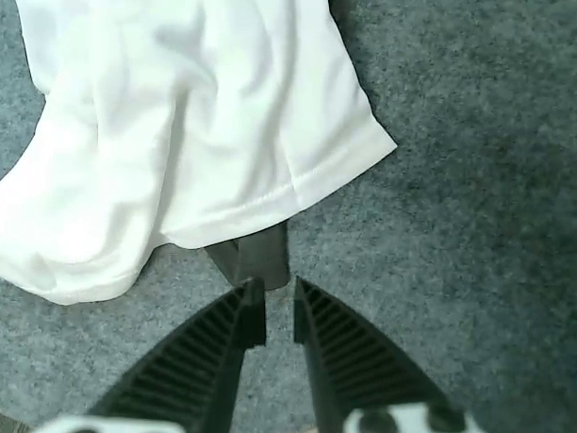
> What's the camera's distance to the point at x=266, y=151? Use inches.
around 8.7 in
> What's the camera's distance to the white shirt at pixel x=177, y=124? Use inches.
around 8.3 in
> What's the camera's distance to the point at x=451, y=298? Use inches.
around 9.8 in
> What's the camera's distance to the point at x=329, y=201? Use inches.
around 9.8 in
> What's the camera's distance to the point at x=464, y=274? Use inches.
around 9.7 in
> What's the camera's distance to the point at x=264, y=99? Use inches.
around 8.3 in
